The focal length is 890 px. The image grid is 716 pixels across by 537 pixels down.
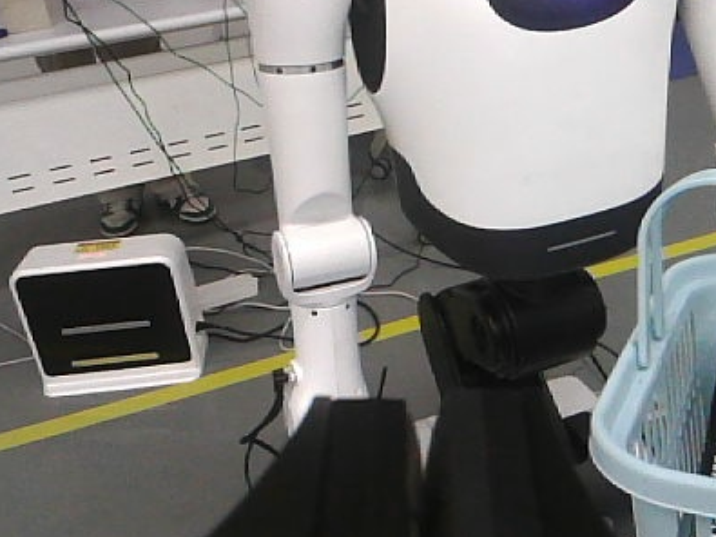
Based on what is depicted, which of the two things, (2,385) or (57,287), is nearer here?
(57,287)

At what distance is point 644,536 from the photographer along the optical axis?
0.529 metres

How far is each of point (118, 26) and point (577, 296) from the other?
1.439m

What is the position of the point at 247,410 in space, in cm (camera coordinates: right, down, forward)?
(-24.5, 31.6, 204.4)

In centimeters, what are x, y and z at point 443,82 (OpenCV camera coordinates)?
(7.6, -16.7, 78.9)

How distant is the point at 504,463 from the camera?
0.099m

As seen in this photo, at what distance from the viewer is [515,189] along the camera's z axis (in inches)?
32.45

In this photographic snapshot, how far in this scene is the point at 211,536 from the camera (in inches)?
3.61

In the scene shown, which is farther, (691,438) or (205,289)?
(205,289)

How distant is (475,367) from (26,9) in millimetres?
1423

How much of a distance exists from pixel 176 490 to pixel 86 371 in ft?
1.499

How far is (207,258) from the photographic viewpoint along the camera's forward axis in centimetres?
267.5

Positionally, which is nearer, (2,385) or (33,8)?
(33,8)

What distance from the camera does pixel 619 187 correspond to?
0.850 m

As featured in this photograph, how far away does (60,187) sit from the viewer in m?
2.266

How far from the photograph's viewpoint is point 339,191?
87.1 cm

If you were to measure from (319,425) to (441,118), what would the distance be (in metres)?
0.725

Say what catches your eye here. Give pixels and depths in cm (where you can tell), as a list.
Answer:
- light blue basket (648, 458)
- white humanoid (501, 57): 76.4 cm
